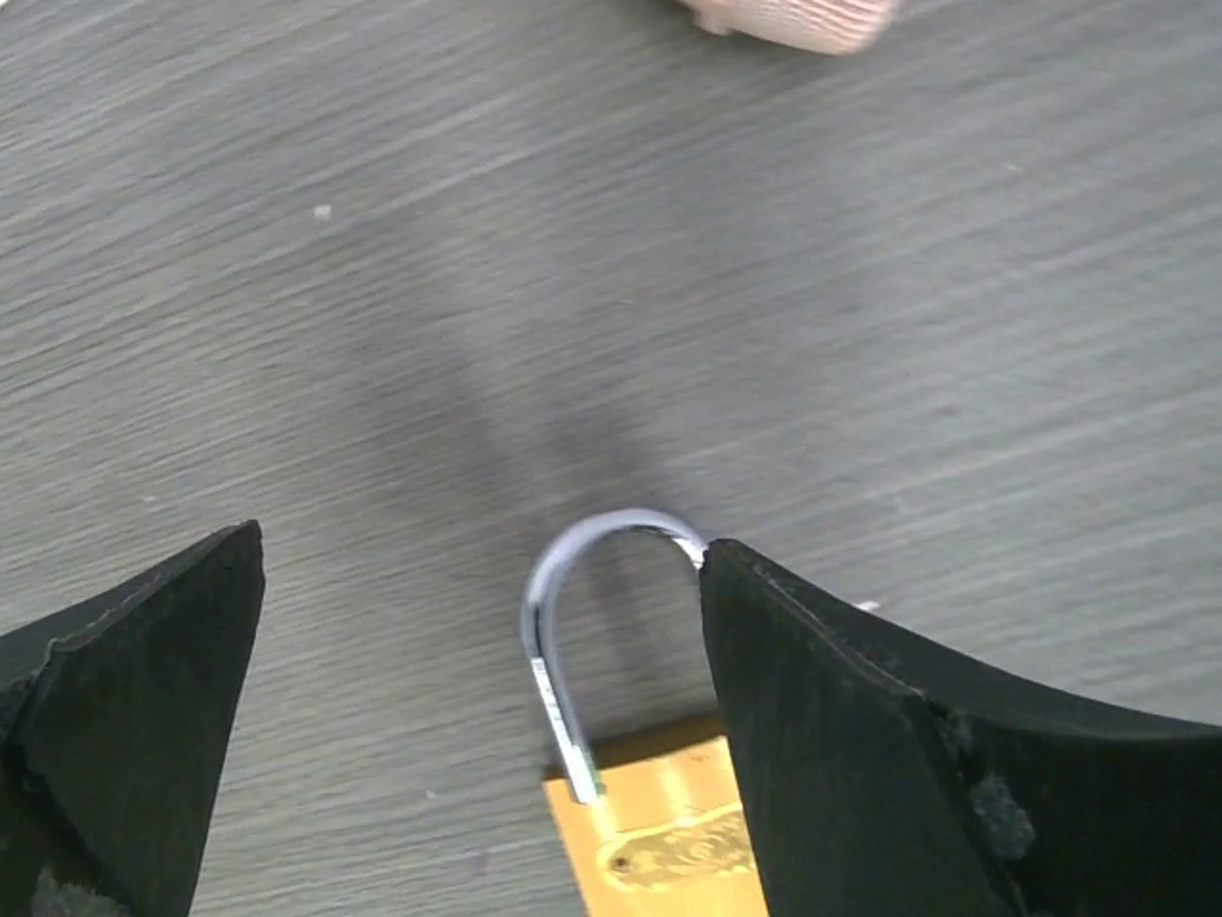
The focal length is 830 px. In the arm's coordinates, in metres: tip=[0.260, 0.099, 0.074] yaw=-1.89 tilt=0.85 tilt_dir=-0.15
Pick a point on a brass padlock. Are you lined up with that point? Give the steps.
Brass padlock: pixel (644, 803)
Spot straight below the gripper: (524, 514)
Offset right in the picture ≈ 0.032 m
Offset up in the picture ≈ -0.067 m
Picture right, in the arm's axes = (cos(yaw), sin(yaw)) = (cos(-1.89), sin(-1.89)) = (-0.314, -0.949)
Picture up, in the arm's axes = (-sin(yaw), cos(yaw)) = (0.949, -0.314)
Move = offset right × picture right + offset up × picture up = 0.032 × (-0.314, -0.949) + (-0.067) × (0.949, -0.314) = (-0.074, -0.009) m
New position = tip + move = (0.260, 0.099) + (-0.074, -0.009) = (0.186, 0.090) m
Length of the move = √((-0.074)² + (-0.009)²) = 0.075 m
Lined up (within 0.02 m)? 0.075 ≥ 0.02, so no
